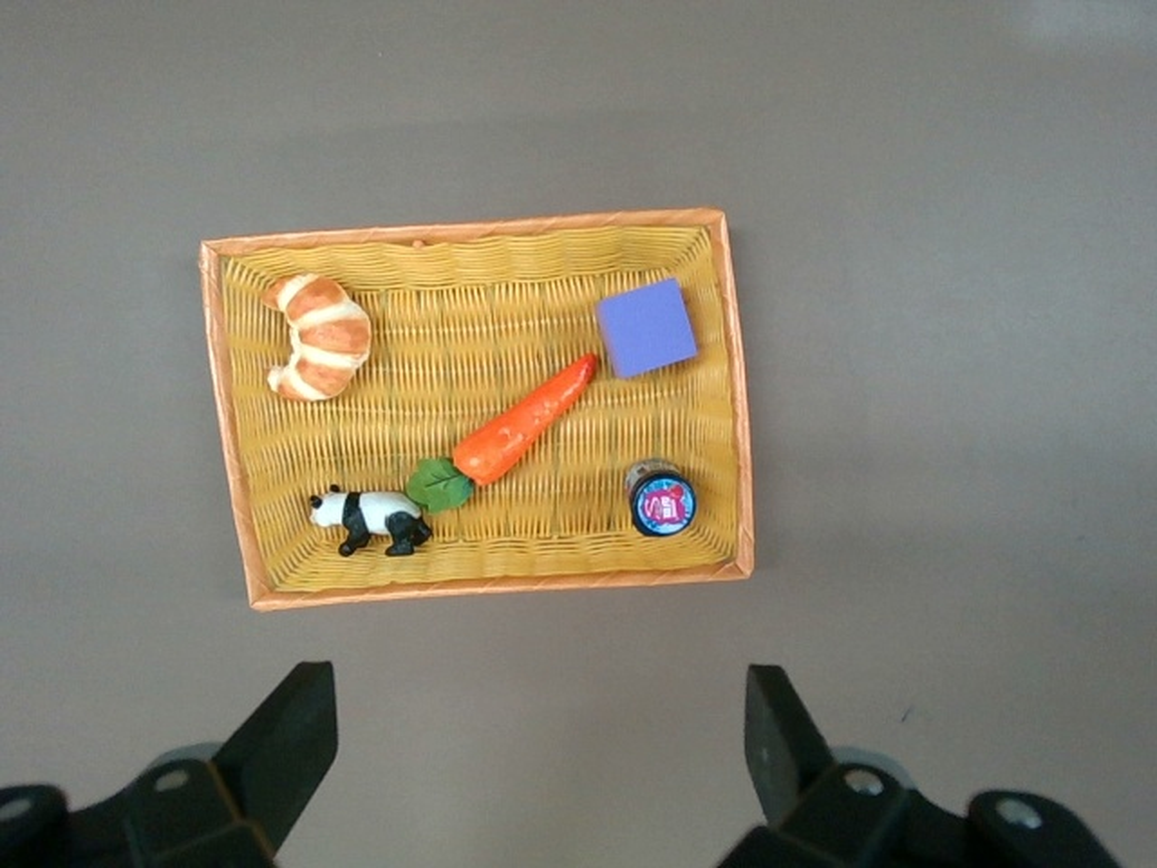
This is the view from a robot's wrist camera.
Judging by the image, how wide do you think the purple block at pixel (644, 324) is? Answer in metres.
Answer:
roughly 0.065 m
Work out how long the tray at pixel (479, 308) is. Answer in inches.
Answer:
roughly 15.7 in
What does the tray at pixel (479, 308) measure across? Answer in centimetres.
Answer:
roughly 27.5 cm
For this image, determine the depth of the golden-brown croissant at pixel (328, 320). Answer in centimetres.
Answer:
roughly 52.9 cm
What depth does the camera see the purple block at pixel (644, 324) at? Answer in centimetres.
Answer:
roughly 52.3 cm
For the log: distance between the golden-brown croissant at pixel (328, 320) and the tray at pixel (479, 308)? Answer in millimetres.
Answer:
roughly 121 mm
